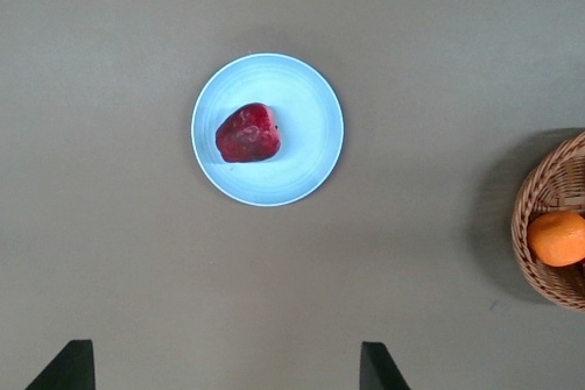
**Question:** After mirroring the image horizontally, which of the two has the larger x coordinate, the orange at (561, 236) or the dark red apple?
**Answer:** the dark red apple

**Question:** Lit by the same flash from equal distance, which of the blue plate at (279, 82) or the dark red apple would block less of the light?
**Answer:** the dark red apple

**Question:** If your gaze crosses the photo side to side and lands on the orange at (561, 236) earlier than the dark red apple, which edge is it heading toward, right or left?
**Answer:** left

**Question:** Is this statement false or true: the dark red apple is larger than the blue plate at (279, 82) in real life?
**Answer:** false

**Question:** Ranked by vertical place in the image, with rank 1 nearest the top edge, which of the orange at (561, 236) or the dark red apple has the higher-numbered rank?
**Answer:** the orange

